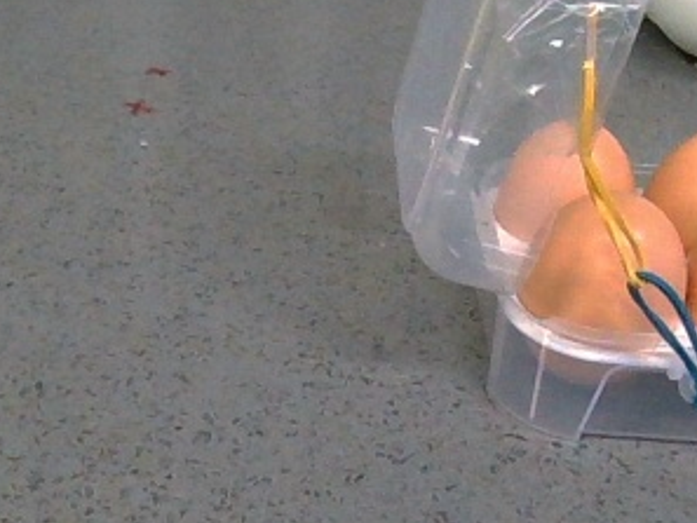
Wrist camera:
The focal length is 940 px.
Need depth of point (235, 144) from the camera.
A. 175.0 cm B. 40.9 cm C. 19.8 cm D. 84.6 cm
B. 40.9 cm
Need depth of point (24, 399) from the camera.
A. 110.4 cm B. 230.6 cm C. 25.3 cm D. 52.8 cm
C. 25.3 cm
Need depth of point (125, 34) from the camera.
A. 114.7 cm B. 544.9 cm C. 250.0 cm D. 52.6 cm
D. 52.6 cm
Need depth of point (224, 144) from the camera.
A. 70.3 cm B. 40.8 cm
B. 40.8 cm
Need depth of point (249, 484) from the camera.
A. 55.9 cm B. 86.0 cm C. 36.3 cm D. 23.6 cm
D. 23.6 cm
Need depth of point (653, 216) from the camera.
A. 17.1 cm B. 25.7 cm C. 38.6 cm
B. 25.7 cm
